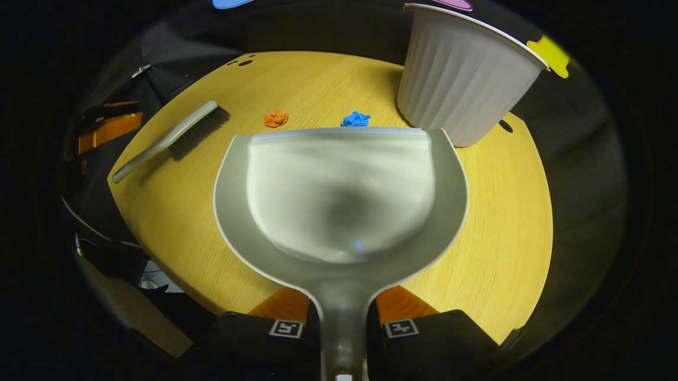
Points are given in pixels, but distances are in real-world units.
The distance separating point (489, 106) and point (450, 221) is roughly 18.6 centimeters.
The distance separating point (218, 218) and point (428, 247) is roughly 17.0 centimeters.
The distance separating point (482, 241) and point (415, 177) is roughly 16.9 centimeters.
